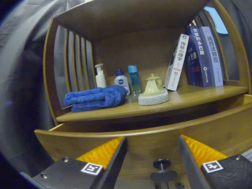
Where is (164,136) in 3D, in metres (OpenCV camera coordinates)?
(0.050, 0.066, 0.141)

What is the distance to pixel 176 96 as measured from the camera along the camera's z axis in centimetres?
28.6

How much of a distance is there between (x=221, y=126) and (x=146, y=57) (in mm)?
503

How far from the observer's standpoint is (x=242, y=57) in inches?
6.54

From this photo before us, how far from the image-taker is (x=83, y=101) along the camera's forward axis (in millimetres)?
305

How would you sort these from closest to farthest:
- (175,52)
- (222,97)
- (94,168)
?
(94,168) → (222,97) → (175,52)

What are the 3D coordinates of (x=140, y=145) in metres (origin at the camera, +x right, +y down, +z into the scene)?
(0.018, 0.082, 0.149)

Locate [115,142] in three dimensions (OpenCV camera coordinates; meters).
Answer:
(-0.016, 0.068, 0.135)

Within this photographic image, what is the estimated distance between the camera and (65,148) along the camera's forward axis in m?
0.187

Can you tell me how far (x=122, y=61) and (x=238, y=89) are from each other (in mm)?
517

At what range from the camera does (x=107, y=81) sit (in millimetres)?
605

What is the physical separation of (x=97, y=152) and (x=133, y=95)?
386 millimetres

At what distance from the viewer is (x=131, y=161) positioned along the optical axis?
0.154 metres

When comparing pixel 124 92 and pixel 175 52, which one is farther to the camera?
pixel 175 52

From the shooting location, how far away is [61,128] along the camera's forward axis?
0.851ft

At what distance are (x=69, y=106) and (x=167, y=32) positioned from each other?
1.937 ft

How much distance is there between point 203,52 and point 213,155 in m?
0.374

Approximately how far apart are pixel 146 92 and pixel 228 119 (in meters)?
0.181

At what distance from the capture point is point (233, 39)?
0.176 m

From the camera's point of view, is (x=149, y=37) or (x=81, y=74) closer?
(x=81, y=74)

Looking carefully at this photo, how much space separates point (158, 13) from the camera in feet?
1.146

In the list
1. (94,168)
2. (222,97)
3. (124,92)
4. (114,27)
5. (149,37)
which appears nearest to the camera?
(94,168)

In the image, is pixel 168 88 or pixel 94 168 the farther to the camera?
pixel 168 88
